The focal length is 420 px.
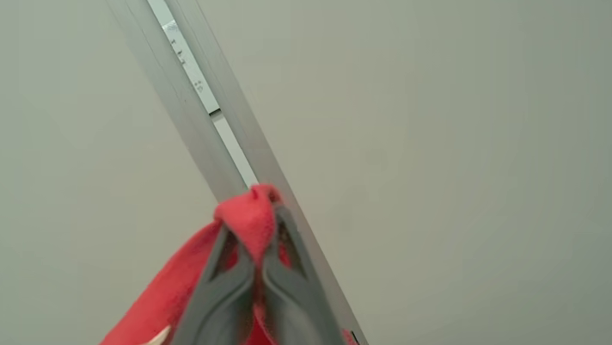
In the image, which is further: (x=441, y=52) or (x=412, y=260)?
(x=412, y=260)

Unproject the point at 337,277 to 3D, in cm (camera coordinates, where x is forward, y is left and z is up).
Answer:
(51.1, -3.6, -12.5)

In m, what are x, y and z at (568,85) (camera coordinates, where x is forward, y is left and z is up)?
(0.460, -0.258, 0.086)

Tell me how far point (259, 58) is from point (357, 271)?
0.267 meters

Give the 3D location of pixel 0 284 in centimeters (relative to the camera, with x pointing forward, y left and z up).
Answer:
(50.6, 40.6, -15.0)

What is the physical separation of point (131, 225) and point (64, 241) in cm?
9.5

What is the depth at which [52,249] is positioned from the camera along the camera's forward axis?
19.59 inches

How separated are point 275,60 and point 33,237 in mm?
376

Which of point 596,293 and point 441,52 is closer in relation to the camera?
point 441,52

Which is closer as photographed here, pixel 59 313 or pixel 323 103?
pixel 323 103

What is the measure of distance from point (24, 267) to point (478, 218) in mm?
557

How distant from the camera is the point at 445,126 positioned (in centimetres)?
47.1

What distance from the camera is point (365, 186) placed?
48.6cm

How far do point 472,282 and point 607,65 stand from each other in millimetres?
258

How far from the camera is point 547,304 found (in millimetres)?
512

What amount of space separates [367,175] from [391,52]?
13.1cm

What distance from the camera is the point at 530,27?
450mm

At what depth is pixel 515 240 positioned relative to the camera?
49.6cm

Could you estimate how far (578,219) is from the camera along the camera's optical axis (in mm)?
489

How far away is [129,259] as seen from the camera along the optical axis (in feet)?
1.645

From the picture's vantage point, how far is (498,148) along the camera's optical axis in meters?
0.474
